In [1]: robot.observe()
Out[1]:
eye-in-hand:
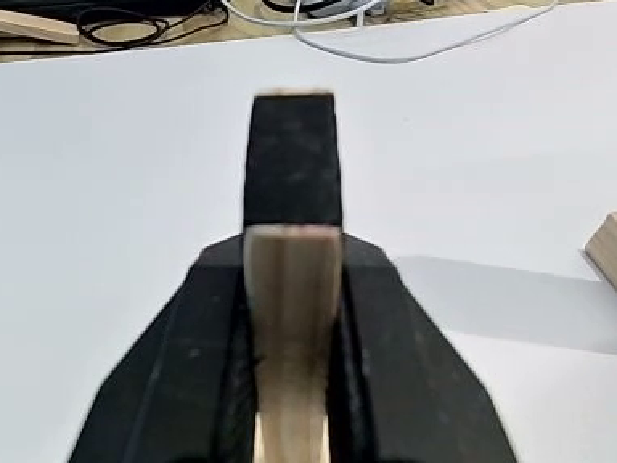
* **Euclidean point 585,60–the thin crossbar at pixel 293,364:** 449 millimeters
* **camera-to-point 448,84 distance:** 388 millimeters
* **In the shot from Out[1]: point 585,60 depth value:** 419 millimeters
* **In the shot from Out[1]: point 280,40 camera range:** 450 millimeters
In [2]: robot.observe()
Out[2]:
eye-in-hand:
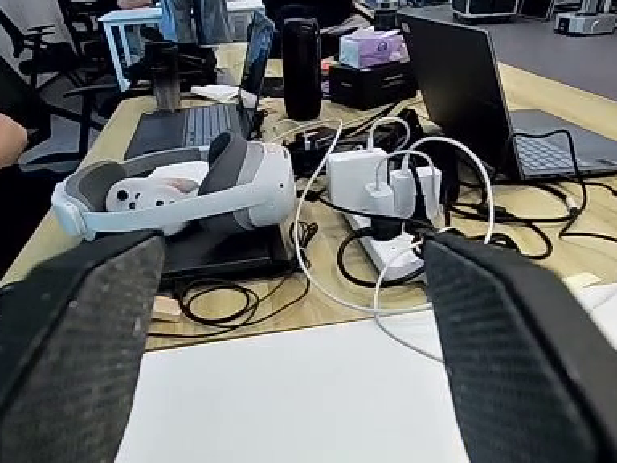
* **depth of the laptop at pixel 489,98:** 736 millimeters
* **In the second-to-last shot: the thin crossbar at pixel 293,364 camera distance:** 74 millimeters
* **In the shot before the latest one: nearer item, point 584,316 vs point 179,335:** point 179,335
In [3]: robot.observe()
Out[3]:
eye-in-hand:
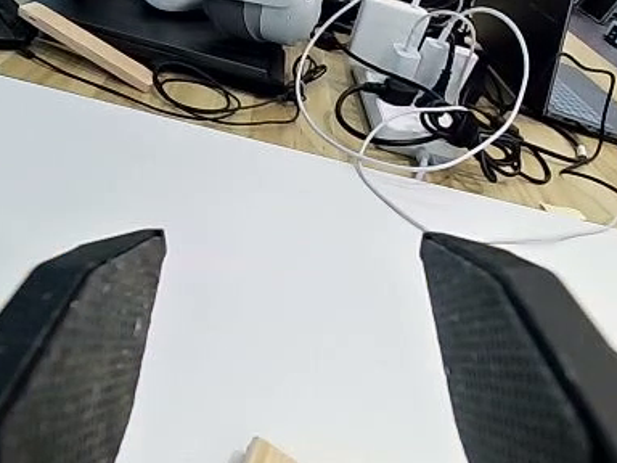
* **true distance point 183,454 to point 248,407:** 35 millimeters
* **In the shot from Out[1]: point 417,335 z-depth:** 65 millimeters
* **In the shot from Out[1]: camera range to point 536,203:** 281 millimeters
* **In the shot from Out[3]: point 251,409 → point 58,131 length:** 236 millimeters
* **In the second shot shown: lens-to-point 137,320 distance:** 88 millimeters
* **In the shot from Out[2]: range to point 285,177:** 596 millimeters
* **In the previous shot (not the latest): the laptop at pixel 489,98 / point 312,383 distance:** 523 millimeters
